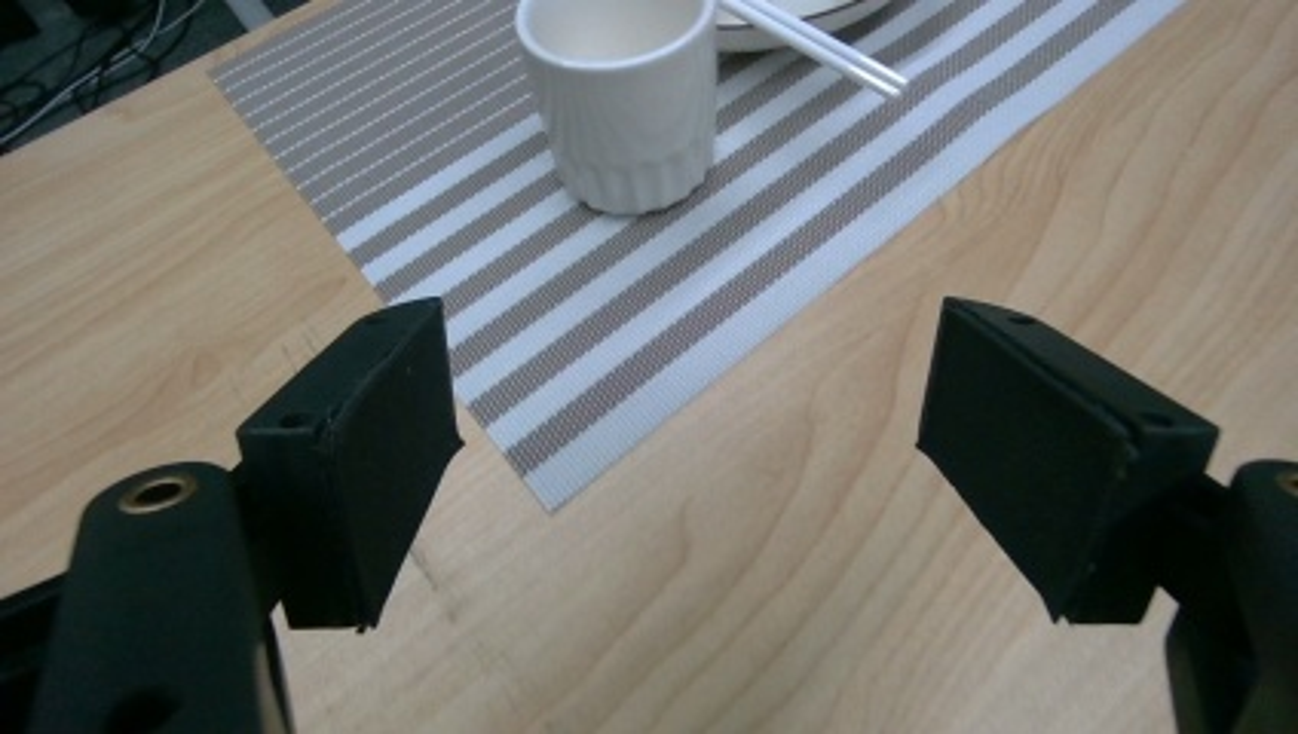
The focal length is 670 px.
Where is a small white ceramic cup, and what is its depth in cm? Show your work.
Position in the image: (610, 123)
Edge pixels: (540, 107), (714, 107)
Apparent size = 714 − 540 = 174 px
Actual size ≈ 5.9 cm
Distance from the camera = focal length × actual size / apparent size = 670 × 5.9 / 174 = 22.7 cm
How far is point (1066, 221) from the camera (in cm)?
23.6
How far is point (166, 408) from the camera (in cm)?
23.1
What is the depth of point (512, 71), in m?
0.305
